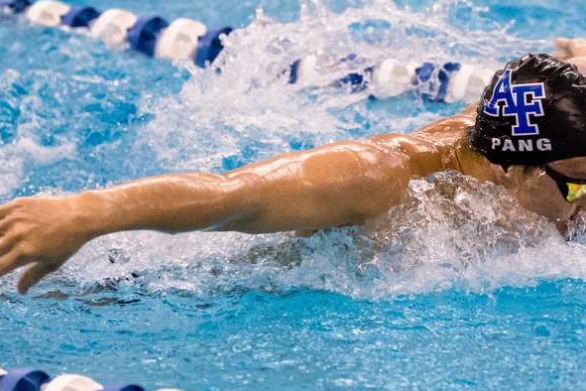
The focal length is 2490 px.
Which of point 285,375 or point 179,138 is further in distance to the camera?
point 179,138

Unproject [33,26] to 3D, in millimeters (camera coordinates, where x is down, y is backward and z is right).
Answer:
(-709, -10416, -1089)

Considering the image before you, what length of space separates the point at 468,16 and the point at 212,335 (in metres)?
4.53

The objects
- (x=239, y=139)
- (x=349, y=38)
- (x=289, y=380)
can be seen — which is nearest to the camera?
(x=289, y=380)

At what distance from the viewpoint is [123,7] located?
11132 mm

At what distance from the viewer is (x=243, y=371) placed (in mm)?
5914

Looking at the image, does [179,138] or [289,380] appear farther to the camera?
[179,138]

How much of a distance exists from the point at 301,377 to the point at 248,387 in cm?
15

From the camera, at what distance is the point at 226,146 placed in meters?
8.37

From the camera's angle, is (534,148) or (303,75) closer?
(534,148)

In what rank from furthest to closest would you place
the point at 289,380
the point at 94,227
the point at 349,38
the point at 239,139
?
the point at 349,38 > the point at 239,139 > the point at 289,380 > the point at 94,227

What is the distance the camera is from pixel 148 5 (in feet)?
36.7

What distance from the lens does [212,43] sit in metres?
9.79

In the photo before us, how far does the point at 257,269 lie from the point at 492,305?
2.08 feet

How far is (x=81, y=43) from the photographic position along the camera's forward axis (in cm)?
1010

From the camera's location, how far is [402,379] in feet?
19.1

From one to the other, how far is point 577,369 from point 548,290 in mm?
776

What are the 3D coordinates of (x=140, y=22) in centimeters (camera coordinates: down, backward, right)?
(-70, -1007, -62)

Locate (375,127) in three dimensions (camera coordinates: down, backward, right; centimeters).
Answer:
(-24, -882, 29)

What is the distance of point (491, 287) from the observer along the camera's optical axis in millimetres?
6640

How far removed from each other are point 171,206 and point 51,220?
1.28 feet

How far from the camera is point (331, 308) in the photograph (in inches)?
255

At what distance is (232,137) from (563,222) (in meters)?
2.21
